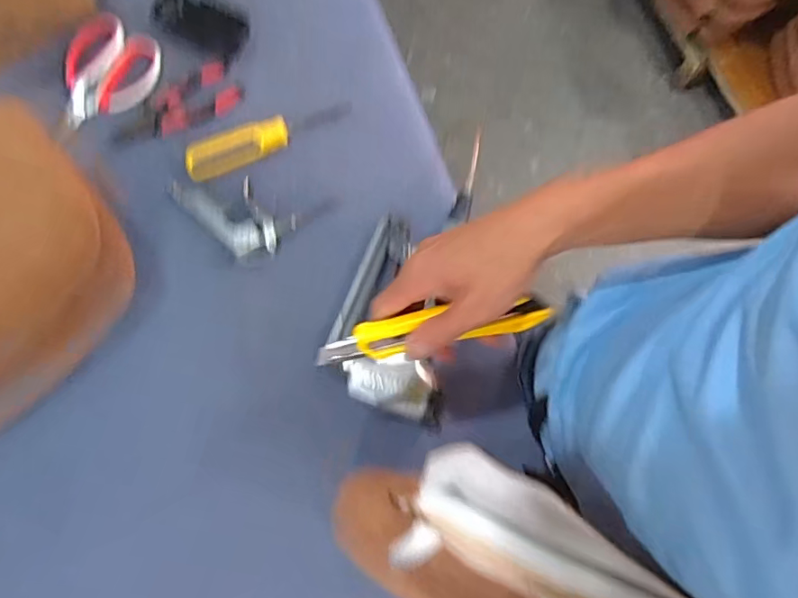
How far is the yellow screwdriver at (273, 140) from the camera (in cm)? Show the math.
Edges: (184, 167), (350, 106)
True size parallel to the image plane: about 19.8 cm
Apparent size = sqrt((350 - 184)^2 + (167 - 106)^2) = 177 px
Focal length: about 520 px
Depth = focal length * true size / apparent size = 520 * 19.8 / 177 = 58.2 cm
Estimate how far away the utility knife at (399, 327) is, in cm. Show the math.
Edges: (319, 349), (549, 306)
True size parallel to the image plane: about 16.9 cm
Apparent size = sqrt((549 - 319)^2 + (349 - 306)^2) = 234 px
Depth = focal length * true size / apparent size = 520 * 16.9 / 234 = 37.6 cm
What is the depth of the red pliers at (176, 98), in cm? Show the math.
Edges: (111, 138), (228, 68)
True size parallel to the image plane: about 15.4 cm
Apparent size = sqrt((228 - 111)^2 + (138 - 68)^2) = 136 px
Depth = focal length * true size / apparent size = 520 * 15.4 / 136 = 58.9 cm
